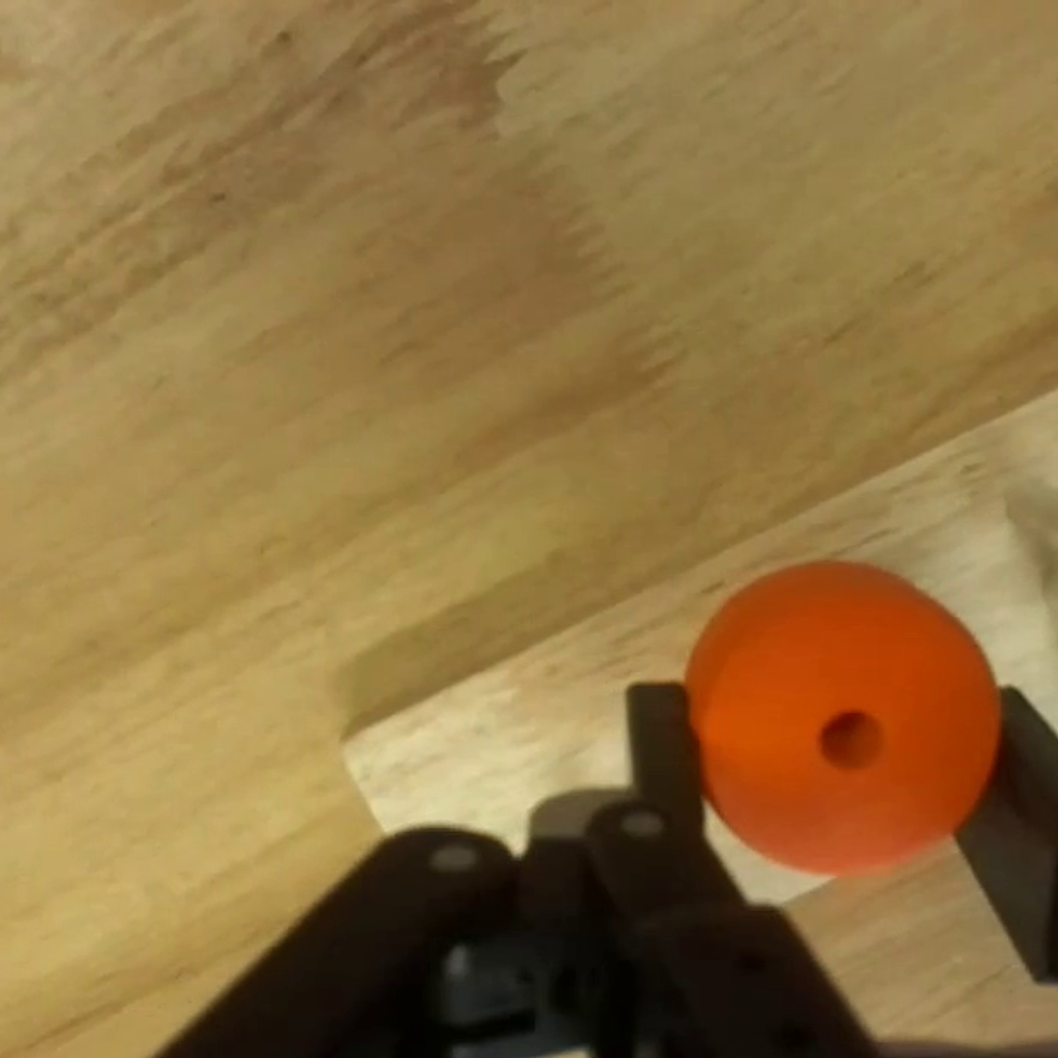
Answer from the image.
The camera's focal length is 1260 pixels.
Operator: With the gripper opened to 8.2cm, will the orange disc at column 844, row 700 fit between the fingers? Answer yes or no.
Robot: yes
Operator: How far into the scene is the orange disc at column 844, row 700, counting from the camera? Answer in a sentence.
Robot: The camera is 15.0cm from the orange disc at column 844, row 700.
